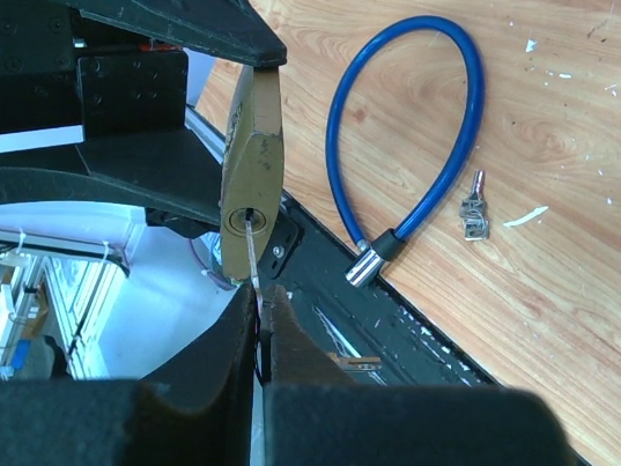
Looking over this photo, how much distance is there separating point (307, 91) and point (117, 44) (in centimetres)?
38.5

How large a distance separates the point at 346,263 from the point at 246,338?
0.397 metres

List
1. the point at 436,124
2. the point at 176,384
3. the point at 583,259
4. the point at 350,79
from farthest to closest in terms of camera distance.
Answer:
the point at 350,79
the point at 436,124
the point at 583,259
the point at 176,384

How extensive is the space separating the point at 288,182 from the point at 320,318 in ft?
0.556

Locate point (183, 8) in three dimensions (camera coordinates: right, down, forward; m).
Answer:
(-0.042, -0.073, 0.160)

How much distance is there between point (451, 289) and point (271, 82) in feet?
0.971

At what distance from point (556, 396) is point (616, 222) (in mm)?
121

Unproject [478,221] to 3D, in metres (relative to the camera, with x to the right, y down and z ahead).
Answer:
(0.130, -0.009, 0.394)

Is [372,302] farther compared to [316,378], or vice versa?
[372,302]

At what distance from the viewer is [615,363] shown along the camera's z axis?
31.7cm

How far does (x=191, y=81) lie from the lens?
808 millimetres

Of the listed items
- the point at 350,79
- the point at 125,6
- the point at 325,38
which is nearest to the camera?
the point at 125,6

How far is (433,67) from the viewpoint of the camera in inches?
18.01

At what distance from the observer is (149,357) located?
75.4 centimetres

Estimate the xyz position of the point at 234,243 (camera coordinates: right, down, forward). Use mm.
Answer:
(-26, 4, 168)

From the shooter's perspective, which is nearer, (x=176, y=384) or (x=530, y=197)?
(x=176, y=384)

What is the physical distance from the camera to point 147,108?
0.759 feet

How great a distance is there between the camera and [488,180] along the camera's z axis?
39.9 centimetres

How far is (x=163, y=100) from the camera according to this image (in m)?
0.234

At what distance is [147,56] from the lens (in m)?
0.215

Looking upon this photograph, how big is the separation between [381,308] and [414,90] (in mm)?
204

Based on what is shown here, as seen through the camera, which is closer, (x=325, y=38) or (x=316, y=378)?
(x=316, y=378)

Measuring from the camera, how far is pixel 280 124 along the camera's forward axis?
141mm
